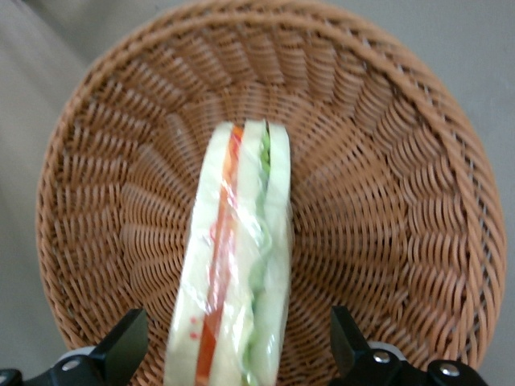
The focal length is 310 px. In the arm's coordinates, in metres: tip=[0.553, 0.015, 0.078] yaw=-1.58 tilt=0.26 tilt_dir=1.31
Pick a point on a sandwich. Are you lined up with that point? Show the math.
Sandwich: at (237, 266)
Going straight down, the gripper lands at: (236, 297)
Error right in the image ≈ 0.008 m
Error up in the image ≈ 0.024 m
Image right, in the arm's axes = (cos(yaw), sin(yaw)) = (cos(-1.58), sin(-1.58)) = (-0.009, -1.000)
Image up, in the arm's axes = (-sin(yaw), cos(yaw)) = (1.000, -0.009)
Move = error right × image right + error up × image up = 0.008 × (-0.009, -1.000) + 0.024 × (1.000, -0.009) = (0.024, -0.008) m
Target = tip + move = (0.553, 0.015) + (0.024, -0.008) = (0.577, 0.007) m
Distance to move = √(0.024² + (-0.008)²) = 0.025 m
Lined up (within 0.02 m)? 0.025 ≥ 0.02, so no
